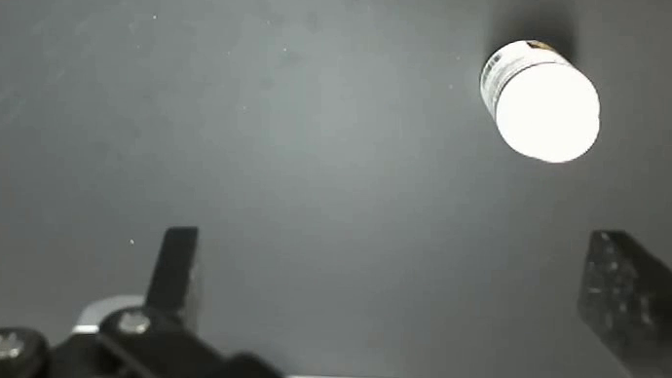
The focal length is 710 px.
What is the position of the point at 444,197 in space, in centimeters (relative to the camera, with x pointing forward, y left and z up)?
(54.5, -8.0, -0.6)

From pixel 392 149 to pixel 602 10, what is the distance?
0.542 feet

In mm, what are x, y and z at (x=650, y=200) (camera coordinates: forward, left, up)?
(543, -225, -8)

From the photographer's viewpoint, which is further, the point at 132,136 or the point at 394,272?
the point at 394,272

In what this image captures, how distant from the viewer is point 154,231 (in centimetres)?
56.2

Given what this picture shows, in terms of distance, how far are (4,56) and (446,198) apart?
0.344 m

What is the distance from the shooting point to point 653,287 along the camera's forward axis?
13.9 centimetres

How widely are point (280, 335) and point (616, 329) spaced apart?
0.474 m

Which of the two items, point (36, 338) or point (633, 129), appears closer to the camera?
point (36, 338)

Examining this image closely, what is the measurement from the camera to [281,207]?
55.1 centimetres

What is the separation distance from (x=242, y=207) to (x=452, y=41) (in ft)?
0.651

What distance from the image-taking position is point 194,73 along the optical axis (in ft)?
1.658

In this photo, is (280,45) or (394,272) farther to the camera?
(394,272)

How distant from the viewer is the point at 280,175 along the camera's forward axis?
53.9 centimetres

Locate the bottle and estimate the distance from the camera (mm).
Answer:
[542, 101], 417 mm

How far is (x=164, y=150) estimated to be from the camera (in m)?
0.532

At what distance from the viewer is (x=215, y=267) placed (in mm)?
576

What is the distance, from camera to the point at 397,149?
0.529m
